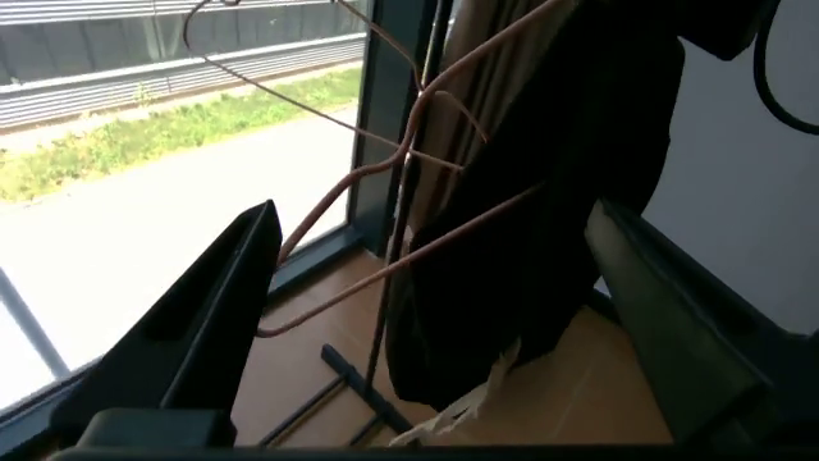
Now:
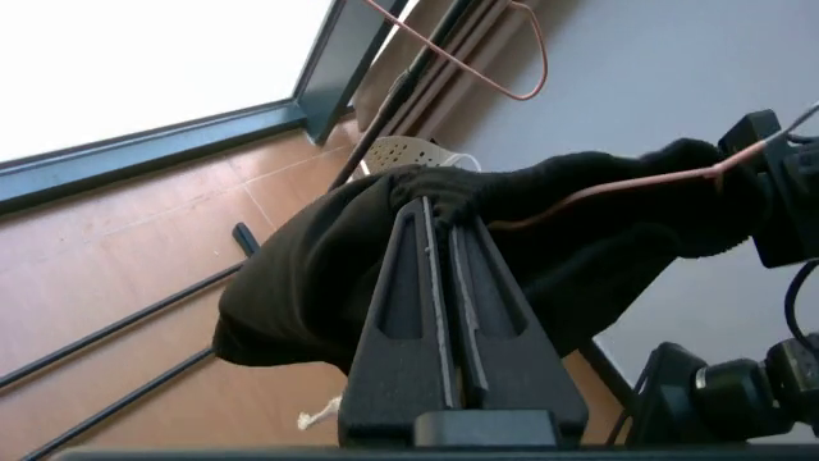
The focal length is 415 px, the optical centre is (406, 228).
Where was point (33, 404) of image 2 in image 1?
out of view
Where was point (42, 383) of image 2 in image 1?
out of view
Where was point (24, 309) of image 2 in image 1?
out of view
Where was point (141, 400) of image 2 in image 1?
out of view
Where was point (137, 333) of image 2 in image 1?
out of view
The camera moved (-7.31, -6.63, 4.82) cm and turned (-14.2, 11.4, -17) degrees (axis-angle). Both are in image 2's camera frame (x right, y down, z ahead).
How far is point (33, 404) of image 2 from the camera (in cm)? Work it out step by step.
In image 1: out of view, so can't triangulate
Depth by eye ~ 85.2 cm
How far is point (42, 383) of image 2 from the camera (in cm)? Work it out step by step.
In image 1: out of view, so can't triangulate
Depth by eye ~ 87.5 cm
